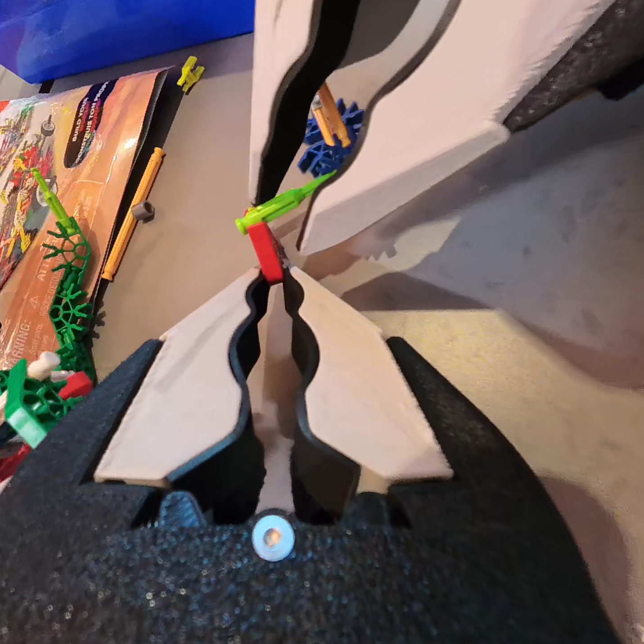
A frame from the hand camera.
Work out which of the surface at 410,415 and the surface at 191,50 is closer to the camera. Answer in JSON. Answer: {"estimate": "surface at 410,415"}
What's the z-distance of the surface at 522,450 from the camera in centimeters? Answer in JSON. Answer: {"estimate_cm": 12.1}
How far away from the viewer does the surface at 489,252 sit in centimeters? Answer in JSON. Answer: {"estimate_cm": 13.7}
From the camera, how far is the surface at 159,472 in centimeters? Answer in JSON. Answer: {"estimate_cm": 6.2}
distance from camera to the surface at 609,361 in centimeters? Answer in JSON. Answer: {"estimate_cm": 11.9}
